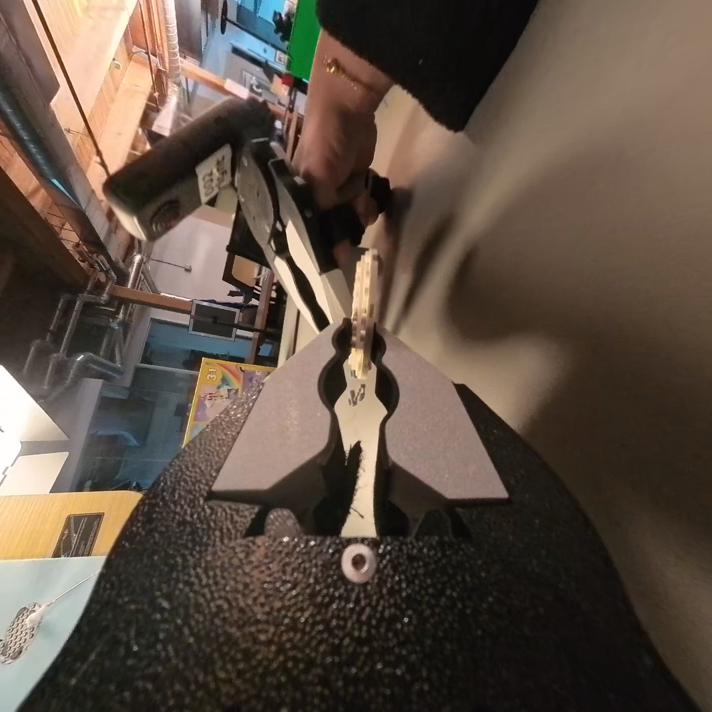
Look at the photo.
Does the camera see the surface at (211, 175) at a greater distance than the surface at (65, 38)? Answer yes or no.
No
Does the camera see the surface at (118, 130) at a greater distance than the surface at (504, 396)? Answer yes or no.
Yes
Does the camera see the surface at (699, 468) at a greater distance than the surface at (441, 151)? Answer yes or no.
No
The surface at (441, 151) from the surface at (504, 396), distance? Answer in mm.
170 millimeters
